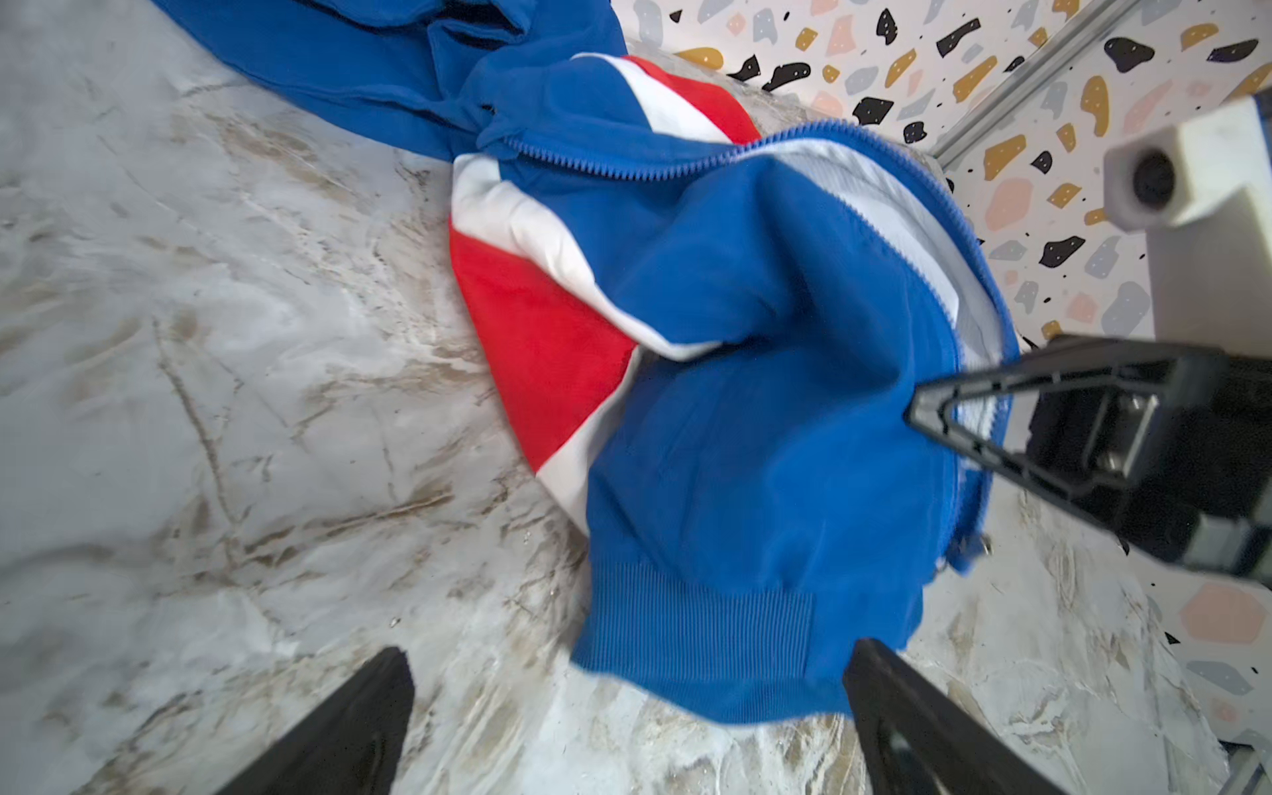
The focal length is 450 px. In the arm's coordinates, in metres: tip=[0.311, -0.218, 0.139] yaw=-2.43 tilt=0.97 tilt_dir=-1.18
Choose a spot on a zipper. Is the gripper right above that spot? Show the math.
Zipper: at (845, 134)
Spot straight below the gripper: (504, 657)
Offset right in the image ≈ 0.090 m
Offset up in the image ≈ 0.186 m
Image right, in the arm's axes = (cos(yaw), sin(yaw)) = (cos(-2.43), sin(-2.43)) = (-0.757, -0.653)
Image up, in the arm's axes = (-sin(yaw), cos(yaw)) = (0.653, -0.757)
Move = offset right * image right + offset up * image up = 0.090 * (-0.757, -0.653) + 0.186 * (0.653, -0.757) = (0.053, -0.200) m
Goal = tip + move = (0.311, -0.218) + (0.053, -0.200) = (0.364, -0.418) m
Distance to move = sqrt(0.053^2 + (-0.200)^2) = 0.207 m
Lined up (within 0.02 m)? 0.207 >= 0.02, so no
